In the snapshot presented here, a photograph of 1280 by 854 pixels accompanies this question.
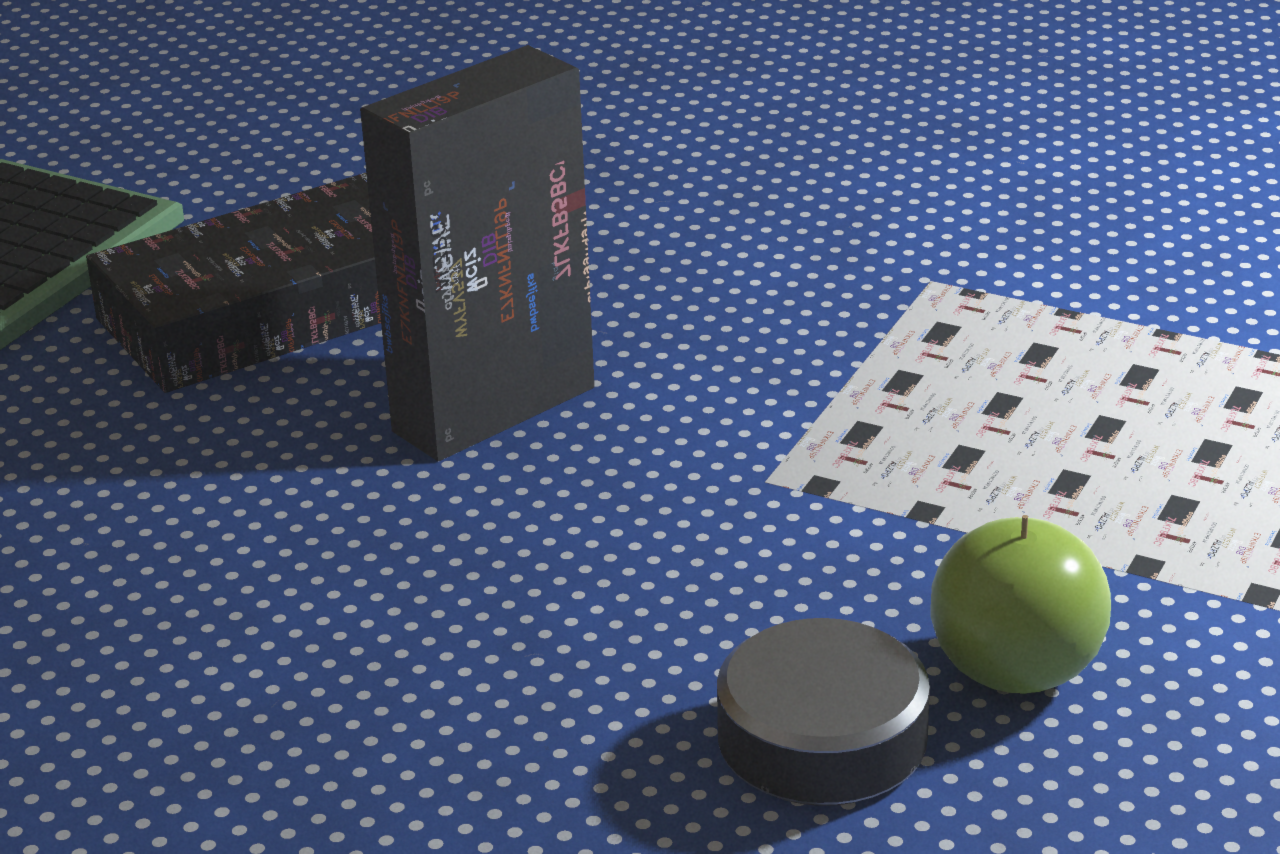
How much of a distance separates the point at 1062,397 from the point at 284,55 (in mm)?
612

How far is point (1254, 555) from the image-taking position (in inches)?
46.08

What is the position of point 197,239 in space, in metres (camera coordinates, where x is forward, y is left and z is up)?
(1.372, 0.231, 0.098)

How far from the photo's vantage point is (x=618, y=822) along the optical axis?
1.033 m

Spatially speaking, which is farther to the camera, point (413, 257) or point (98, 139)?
point (98, 139)

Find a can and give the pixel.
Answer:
[823, 711]

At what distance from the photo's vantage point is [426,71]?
1.633m

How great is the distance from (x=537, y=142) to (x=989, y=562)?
0.307 m

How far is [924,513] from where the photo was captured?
1.207m

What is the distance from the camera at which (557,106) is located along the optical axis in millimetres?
1216

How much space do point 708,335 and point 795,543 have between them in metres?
0.191

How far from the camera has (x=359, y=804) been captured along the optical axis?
3.436 feet

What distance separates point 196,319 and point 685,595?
0.310 meters

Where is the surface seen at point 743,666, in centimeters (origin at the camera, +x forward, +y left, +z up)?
(105.8, -4.2, -9.6)

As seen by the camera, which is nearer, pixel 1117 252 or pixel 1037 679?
pixel 1037 679

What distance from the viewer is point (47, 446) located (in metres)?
1.280

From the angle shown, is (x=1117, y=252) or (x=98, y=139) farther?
(x=98, y=139)

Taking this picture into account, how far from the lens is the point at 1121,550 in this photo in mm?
1177
